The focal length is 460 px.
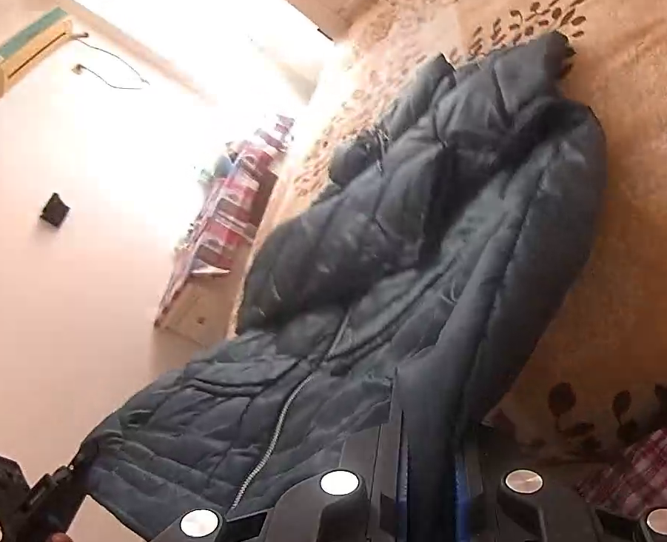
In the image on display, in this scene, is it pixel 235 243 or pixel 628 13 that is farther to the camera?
pixel 235 243

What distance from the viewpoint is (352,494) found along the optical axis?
0.251ft

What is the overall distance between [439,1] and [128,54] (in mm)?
2678

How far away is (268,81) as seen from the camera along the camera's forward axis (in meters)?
3.571

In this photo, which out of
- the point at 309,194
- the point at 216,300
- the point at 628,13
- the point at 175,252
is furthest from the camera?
the point at 175,252

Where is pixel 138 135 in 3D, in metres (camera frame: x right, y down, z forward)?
(-1.239, -0.819, 2.574)

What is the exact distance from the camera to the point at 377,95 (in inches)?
34.73

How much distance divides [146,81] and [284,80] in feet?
4.334

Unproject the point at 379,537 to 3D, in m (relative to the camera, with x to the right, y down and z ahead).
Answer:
(0.006, 0.046, 0.069)

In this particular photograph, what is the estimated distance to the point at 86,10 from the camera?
2610 mm

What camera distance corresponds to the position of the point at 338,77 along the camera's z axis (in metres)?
1.397

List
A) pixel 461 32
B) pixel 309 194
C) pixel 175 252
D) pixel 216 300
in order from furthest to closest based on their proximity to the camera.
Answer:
1. pixel 175 252
2. pixel 216 300
3. pixel 309 194
4. pixel 461 32

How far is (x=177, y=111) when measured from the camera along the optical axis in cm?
285.2

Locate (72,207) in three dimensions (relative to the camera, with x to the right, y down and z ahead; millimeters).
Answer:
(-1401, -331, 2126)

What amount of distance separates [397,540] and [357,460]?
0.024m

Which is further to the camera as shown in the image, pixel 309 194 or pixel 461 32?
pixel 309 194

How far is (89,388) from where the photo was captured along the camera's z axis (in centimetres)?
181.4

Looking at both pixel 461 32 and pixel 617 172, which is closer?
pixel 617 172

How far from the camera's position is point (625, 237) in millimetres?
251

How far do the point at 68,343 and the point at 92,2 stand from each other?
249.6 centimetres

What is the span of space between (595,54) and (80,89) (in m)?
2.945

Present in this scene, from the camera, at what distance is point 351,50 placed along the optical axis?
151.5cm

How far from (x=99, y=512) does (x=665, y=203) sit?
6.878 ft
